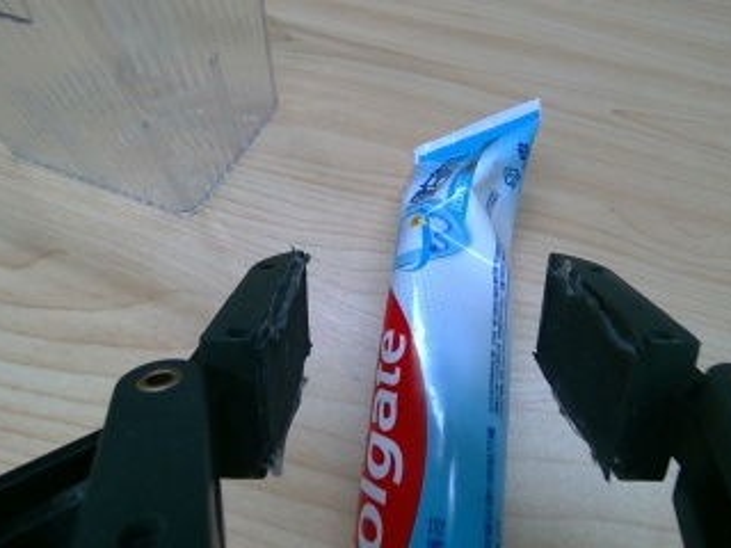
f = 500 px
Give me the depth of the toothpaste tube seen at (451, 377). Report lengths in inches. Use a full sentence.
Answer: The toothpaste tube seen at (451, 377) lies at roughly 5.4 in from the camera.
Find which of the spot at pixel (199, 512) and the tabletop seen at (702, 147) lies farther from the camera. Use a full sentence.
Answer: Looking at the spot at pixel (199, 512) and the tabletop seen at (702, 147), the one further back is the tabletop seen at (702, 147).
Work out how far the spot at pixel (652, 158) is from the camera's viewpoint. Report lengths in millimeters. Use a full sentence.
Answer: The distance between the lens and the spot at pixel (652, 158) is 219 mm.
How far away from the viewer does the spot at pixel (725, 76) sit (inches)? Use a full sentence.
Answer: The z-distance from the camera to the spot at pixel (725, 76) is 9.7 in.
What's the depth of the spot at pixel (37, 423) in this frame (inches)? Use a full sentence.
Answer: Looking through the camera, the spot at pixel (37, 423) is about 6.6 in away.
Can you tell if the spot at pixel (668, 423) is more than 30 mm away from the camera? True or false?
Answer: true
